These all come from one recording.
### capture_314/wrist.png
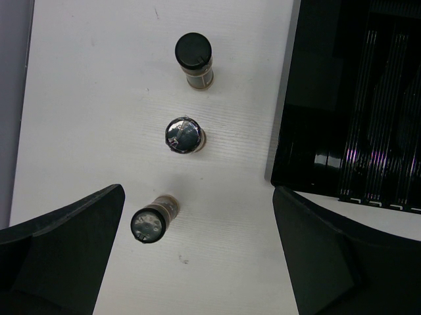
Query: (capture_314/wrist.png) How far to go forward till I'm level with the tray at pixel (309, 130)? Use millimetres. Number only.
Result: 176
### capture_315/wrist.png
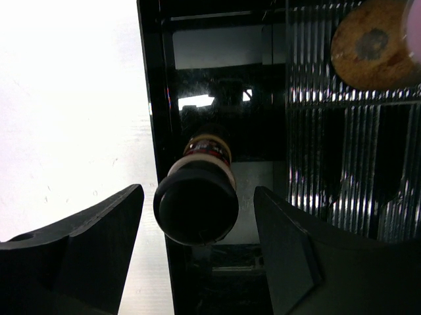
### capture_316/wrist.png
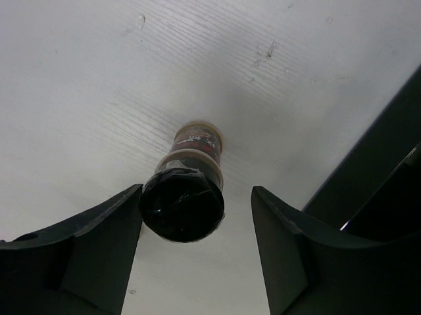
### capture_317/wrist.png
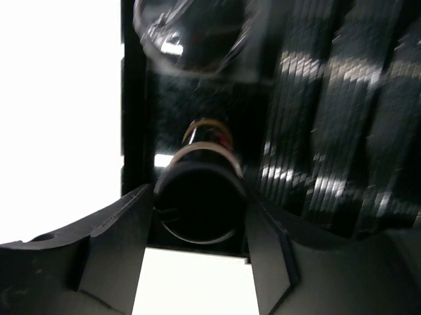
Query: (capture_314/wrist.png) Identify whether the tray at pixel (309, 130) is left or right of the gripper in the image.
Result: right
